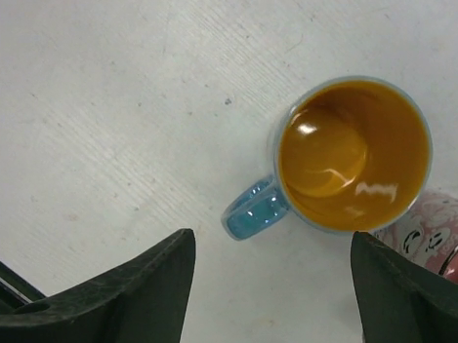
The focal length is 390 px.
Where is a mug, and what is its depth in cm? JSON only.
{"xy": [351, 147], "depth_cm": 30.7}
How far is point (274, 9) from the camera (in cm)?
29.6
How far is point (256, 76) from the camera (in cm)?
30.2
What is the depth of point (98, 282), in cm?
9.1
